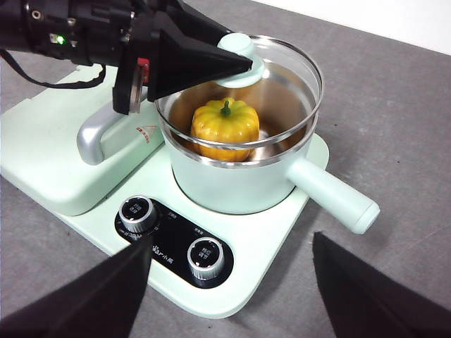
The flat cover at (41, 155) is located 30.3 centimeters from the end effector's fingertips.
